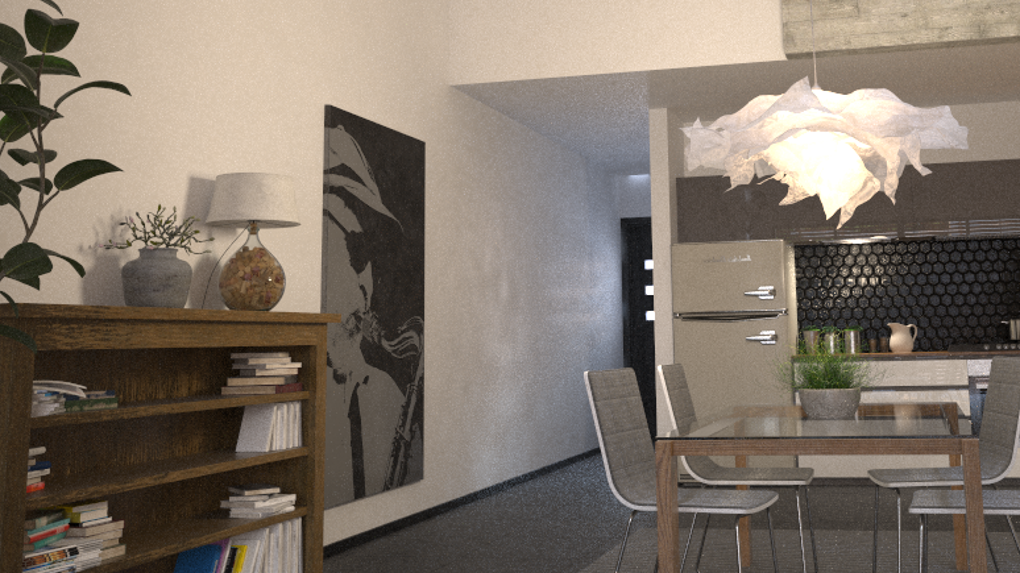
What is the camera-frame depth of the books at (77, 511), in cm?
381.3
